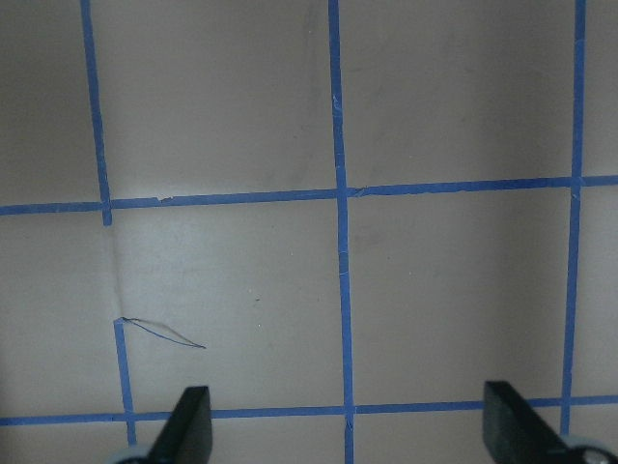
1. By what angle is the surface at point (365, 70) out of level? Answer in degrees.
0°
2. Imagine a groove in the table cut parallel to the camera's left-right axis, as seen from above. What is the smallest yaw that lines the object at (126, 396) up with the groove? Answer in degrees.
87°
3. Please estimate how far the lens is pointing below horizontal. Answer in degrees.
81°
